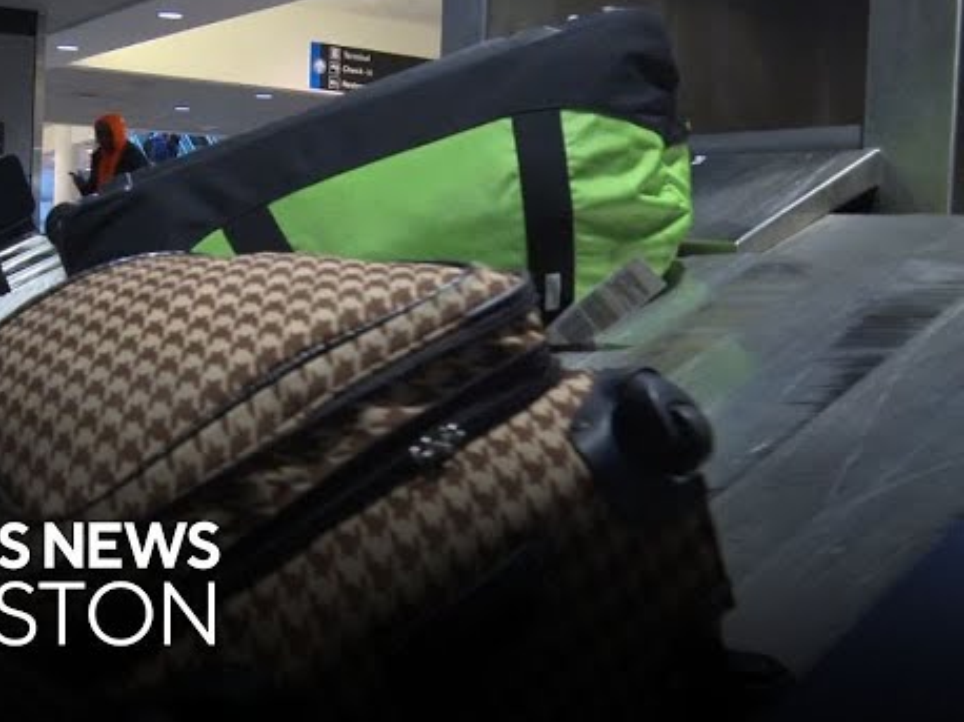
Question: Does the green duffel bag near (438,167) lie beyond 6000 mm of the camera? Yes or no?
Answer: No

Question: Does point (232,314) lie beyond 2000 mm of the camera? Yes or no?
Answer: No

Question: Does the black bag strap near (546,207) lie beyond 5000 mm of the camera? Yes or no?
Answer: No

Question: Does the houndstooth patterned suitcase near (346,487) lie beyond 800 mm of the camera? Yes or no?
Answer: Yes

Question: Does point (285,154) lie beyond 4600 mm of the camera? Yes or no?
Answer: No

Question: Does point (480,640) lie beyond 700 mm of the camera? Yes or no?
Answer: Yes

